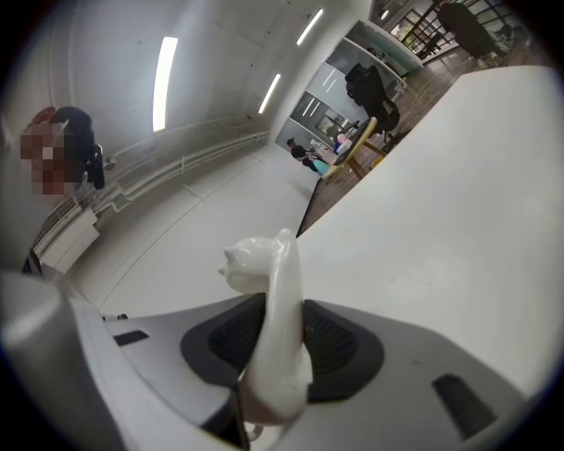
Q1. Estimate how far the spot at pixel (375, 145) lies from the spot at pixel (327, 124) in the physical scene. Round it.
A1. around 2.7 meters

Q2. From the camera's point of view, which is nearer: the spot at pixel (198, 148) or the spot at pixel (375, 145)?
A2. the spot at pixel (375, 145)

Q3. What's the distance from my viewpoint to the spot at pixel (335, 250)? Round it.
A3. around 0.2 meters

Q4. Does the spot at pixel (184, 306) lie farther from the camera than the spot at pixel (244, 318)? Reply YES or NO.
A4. YES

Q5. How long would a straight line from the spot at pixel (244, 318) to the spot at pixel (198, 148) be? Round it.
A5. around 4.1 meters

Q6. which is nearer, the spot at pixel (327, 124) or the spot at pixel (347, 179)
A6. the spot at pixel (347, 179)

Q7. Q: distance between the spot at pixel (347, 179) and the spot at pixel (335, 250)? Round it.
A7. around 2.9 meters

